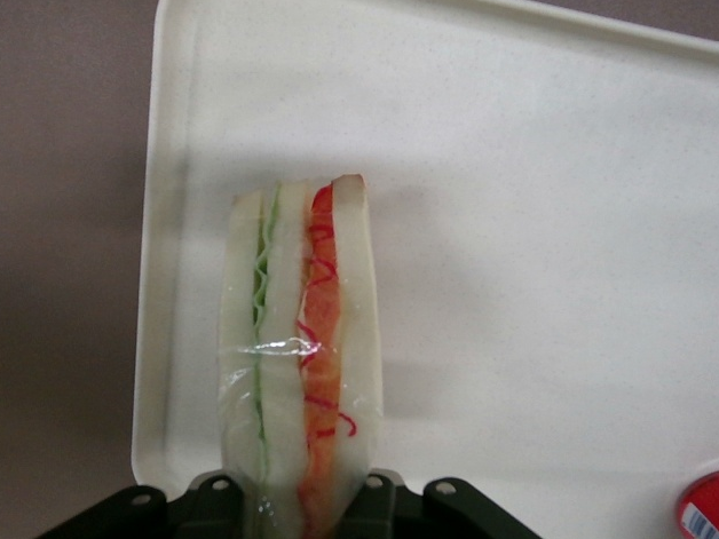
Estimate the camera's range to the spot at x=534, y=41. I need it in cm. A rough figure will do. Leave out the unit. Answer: 17
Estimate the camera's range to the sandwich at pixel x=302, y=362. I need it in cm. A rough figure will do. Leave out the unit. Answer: 13
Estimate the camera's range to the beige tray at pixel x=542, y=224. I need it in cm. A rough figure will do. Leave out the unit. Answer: 19
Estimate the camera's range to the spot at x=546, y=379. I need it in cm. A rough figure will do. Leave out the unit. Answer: 21
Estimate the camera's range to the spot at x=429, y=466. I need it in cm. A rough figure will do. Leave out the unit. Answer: 23
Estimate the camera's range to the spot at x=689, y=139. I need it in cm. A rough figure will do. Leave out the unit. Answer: 17
